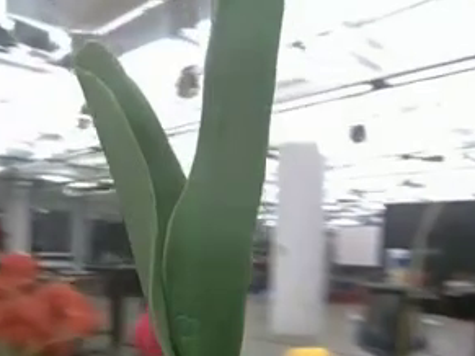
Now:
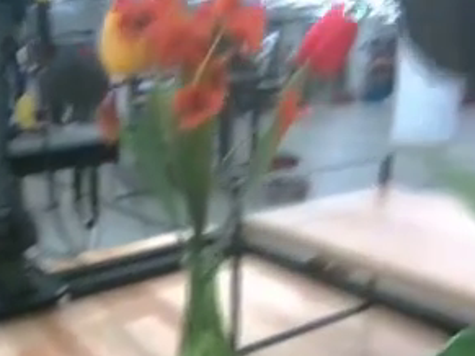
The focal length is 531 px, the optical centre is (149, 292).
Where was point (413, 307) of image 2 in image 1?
out of view
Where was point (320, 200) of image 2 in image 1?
out of view
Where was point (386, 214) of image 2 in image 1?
out of view
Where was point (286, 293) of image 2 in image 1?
out of view
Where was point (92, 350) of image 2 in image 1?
out of view
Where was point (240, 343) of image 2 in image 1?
out of view
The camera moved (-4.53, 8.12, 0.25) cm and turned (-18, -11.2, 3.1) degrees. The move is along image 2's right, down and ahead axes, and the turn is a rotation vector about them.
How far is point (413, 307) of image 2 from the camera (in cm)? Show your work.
Same point in image 1: out of view, so can't triangulate
Estimated depth ≈ 59.8 cm
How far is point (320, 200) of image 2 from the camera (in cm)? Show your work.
Same point in image 1: out of view, so can't triangulate
Estimated depth ≈ 54.1 cm
